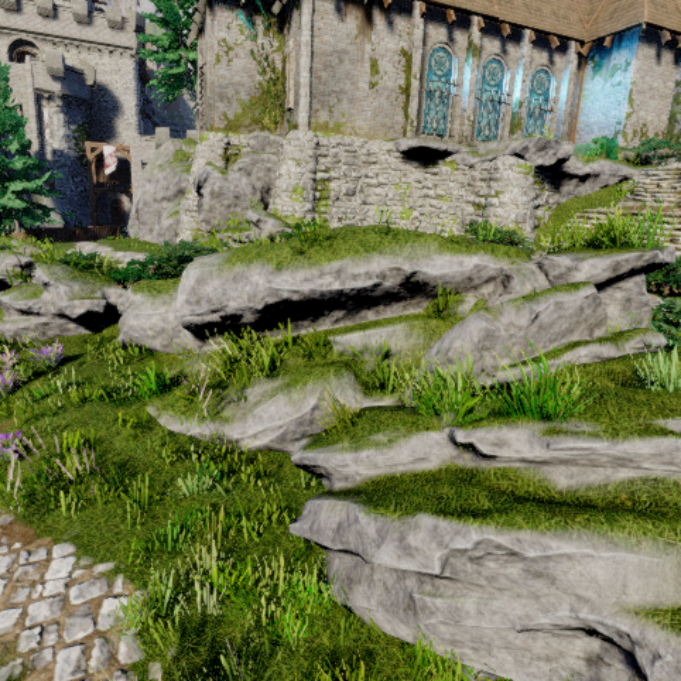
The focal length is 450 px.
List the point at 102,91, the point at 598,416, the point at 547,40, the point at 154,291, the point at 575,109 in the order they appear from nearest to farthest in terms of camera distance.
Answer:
the point at 598,416 < the point at 154,291 < the point at 547,40 < the point at 575,109 < the point at 102,91

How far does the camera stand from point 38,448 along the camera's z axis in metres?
7.77

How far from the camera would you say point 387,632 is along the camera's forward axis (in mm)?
4959

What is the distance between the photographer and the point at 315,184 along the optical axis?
1787 centimetres

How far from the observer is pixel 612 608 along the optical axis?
3.56m

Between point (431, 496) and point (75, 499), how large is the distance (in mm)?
5054

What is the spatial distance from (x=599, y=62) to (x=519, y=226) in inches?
496

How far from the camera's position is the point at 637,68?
19687 millimetres

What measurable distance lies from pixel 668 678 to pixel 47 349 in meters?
11.7

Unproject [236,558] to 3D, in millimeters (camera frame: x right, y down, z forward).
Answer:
(-1304, 2719, 6002)

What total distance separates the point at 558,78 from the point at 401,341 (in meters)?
21.3

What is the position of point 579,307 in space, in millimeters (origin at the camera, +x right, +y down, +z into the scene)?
(3390, -494, 6306)

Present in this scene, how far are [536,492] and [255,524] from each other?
3901mm

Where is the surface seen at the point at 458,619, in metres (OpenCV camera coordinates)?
(1.05, 2.45, 4.23)

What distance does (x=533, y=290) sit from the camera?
310 inches

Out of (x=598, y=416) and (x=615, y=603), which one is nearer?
(x=615, y=603)

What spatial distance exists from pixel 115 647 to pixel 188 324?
624 cm

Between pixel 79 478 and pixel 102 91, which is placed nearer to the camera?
pixel 79 478

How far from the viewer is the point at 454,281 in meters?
8.62

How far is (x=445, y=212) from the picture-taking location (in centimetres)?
1831

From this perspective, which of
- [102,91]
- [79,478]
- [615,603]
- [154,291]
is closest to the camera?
[615,603]

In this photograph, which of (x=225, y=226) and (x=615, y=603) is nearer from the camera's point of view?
(x=615, y=603)

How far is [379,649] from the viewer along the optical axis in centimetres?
489
